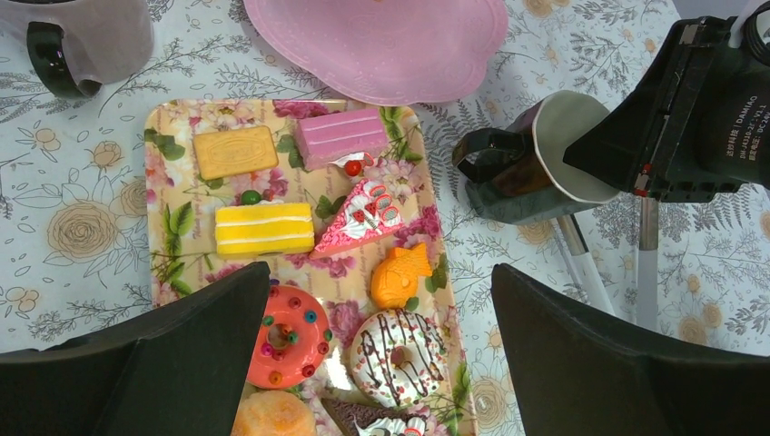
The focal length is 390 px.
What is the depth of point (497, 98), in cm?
39.8
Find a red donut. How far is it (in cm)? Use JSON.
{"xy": [290, 353], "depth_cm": 25.2}
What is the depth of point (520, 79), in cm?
41.4
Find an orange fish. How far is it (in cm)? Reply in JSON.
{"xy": [405, 265], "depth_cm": 30.4}
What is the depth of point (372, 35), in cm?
36.2
